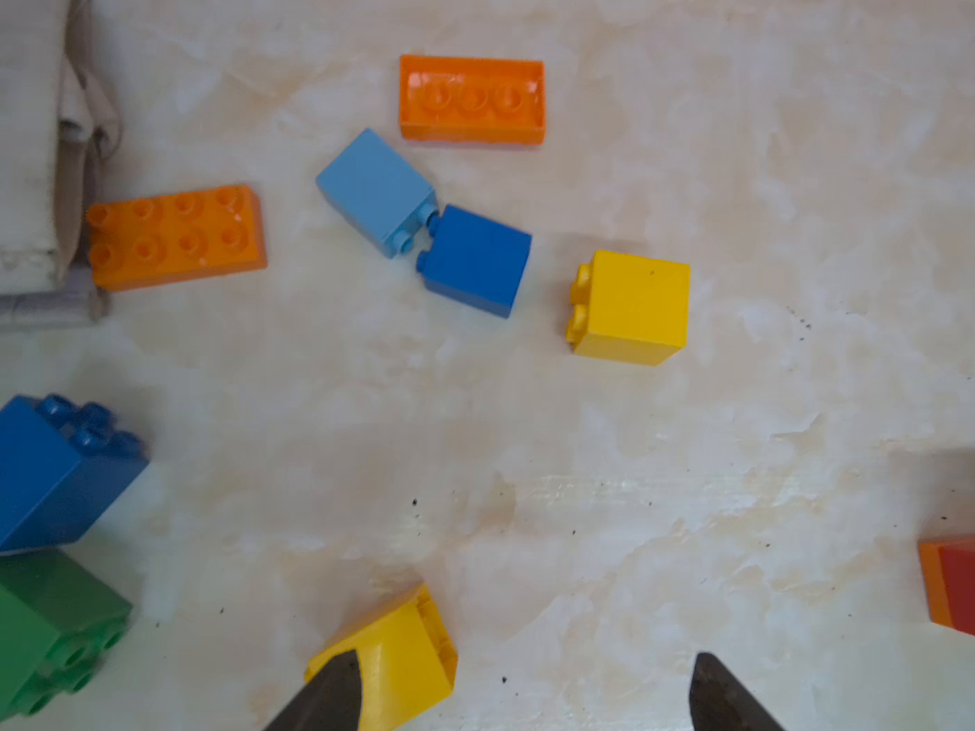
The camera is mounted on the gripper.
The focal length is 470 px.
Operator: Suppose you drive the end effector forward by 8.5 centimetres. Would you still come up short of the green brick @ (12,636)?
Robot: no
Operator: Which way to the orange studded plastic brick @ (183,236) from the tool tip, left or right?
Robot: left
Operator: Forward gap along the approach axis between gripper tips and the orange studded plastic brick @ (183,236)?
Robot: 14 centimetres
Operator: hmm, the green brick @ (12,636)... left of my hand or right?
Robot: left
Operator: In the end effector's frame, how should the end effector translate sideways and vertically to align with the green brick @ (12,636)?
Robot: 16 centimetres left, 4 centimetres down
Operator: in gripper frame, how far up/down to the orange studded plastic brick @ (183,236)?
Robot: 6 centimetres up
